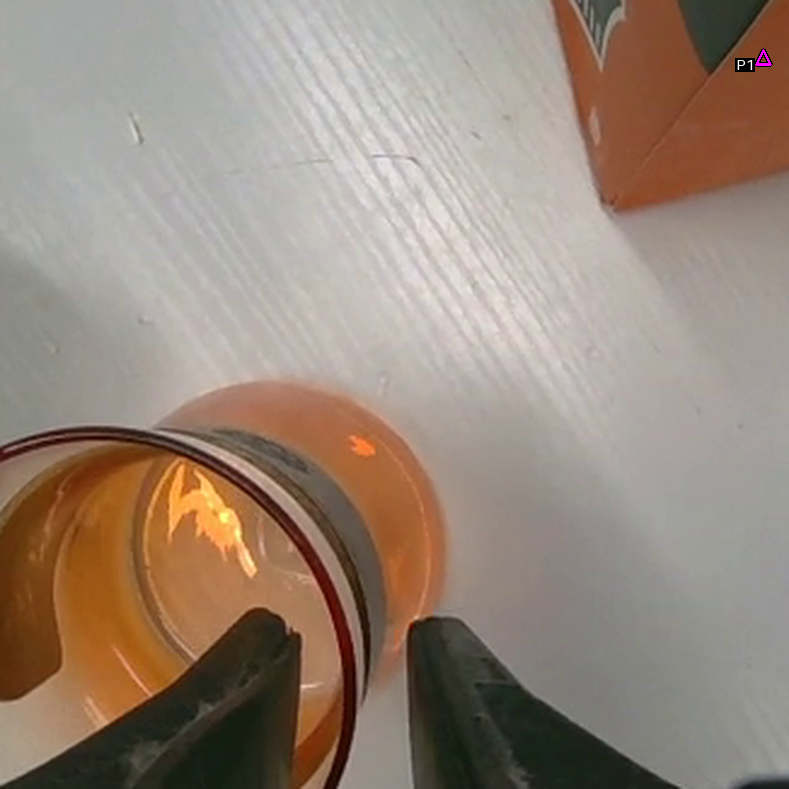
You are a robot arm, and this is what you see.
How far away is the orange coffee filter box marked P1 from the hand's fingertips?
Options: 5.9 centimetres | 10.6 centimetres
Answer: 10.6 centimetres
